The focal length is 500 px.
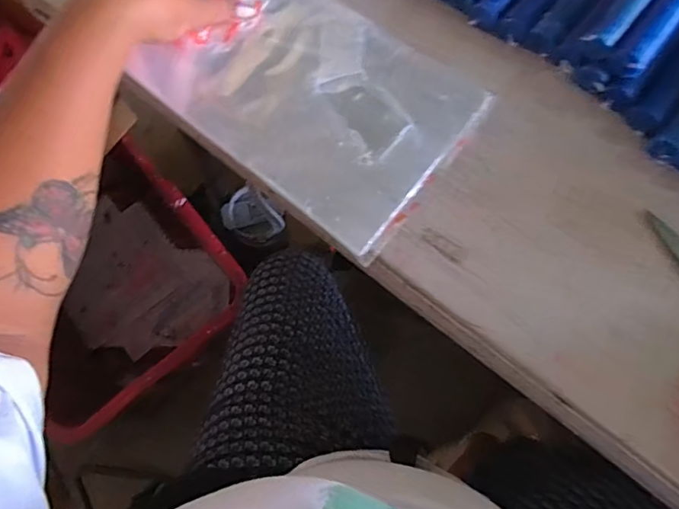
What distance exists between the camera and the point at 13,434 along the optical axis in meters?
0.228

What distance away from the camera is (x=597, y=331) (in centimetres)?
33.1

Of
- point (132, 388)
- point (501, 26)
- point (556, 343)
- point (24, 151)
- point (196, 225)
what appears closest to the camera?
point (24, 151)

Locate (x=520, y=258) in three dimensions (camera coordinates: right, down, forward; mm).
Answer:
(120, 2, 342)

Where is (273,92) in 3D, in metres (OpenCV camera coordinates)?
(-0.050, -0.122, 0.364)

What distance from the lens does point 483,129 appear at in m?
0.360

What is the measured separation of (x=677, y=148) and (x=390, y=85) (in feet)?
0.656

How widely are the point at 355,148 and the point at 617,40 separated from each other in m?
0.194

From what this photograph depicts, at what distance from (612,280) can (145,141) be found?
103.5 centimetres

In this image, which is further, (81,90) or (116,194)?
(116,194)

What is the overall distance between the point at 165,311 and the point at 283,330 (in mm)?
632

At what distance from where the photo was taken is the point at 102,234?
1.106m

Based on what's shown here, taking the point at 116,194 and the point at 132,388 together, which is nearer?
the point at 132,388

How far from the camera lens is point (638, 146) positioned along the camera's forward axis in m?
0.365

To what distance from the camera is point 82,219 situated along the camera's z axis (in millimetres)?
301

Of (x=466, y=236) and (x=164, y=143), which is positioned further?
(x=164, y=143)

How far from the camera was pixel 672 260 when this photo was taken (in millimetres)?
344

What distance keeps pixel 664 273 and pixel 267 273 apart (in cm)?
40.1

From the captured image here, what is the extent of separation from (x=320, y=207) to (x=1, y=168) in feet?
0.629

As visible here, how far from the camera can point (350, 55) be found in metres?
0.371

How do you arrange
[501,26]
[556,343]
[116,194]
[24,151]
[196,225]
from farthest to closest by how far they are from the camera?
[116,194]
[196,225]
[501,26]
[556,343]
[24,151]

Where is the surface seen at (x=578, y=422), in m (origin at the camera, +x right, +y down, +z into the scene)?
(0.151, 0.106, 0.332)

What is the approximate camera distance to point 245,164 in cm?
34.8
